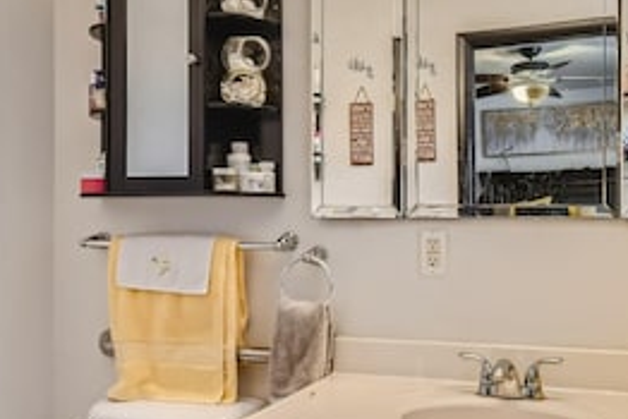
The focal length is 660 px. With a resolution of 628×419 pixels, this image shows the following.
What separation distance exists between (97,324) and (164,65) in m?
0.79

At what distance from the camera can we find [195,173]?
1712 mm

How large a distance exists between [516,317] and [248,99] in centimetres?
86

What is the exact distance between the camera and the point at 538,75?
1.49 meters

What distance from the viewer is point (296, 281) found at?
1.77m

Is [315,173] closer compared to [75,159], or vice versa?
[315,173]

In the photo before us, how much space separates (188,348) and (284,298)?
29 cm

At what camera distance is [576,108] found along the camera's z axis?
4.75ft

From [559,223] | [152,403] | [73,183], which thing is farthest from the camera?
[73,183]

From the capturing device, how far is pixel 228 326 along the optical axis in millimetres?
1759

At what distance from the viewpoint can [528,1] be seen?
1.51 m

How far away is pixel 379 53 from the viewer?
1.67 meters

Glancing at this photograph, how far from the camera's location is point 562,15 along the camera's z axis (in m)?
1.46

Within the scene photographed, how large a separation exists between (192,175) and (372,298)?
0.54 m

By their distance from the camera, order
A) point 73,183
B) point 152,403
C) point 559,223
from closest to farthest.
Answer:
1. point 559,223
2. point 152,403
3. point 73,183

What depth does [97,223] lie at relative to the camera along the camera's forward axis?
207 centimetres

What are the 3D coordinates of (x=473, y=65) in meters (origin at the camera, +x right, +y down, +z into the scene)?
(0.39, -0.35, 1.56)

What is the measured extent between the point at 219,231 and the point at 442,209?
2.09 ft

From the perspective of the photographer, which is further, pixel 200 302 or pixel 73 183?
pixel 73 183

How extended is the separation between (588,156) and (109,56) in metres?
1.25

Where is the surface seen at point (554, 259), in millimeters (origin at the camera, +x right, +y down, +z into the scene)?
(565, 118, 1478)

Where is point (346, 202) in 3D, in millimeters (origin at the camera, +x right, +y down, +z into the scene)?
(93, -18, 1694)

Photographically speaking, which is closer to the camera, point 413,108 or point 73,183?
point 413,108
